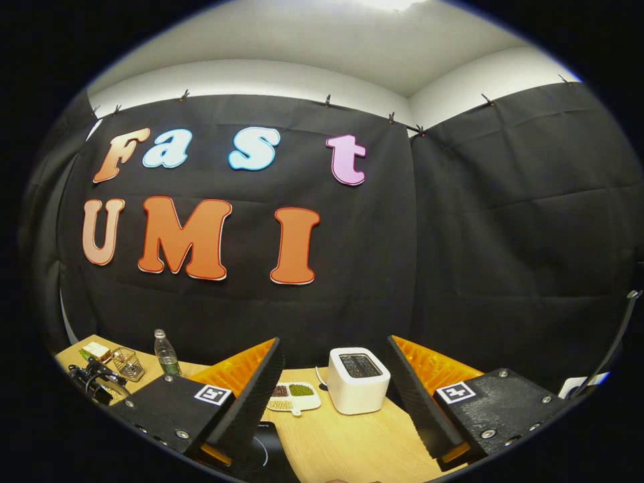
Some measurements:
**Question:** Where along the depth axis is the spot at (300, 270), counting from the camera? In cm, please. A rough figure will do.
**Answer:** 74

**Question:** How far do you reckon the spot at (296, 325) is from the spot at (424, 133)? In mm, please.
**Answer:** 1283

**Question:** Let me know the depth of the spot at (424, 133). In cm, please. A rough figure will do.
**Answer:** 99

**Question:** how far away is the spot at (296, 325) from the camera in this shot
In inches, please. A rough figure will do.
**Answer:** 28

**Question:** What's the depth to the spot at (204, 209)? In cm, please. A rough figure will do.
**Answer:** 65

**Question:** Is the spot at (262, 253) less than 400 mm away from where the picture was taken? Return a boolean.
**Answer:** False

